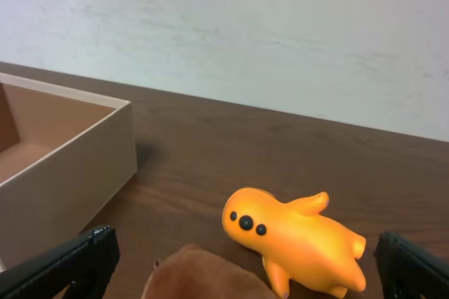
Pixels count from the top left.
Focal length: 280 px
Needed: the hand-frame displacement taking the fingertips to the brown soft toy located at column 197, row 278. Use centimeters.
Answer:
Looks like 3 cm left, 9 cm down and 7 cm forward.
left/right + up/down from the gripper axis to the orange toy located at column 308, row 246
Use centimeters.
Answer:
The in-plane displacement from the gripper axis to the orange toy located at column 308, row 246 amounts to 5 cm right and 10 cm down.
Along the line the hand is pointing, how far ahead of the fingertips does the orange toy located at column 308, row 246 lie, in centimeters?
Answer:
11 cm or so.
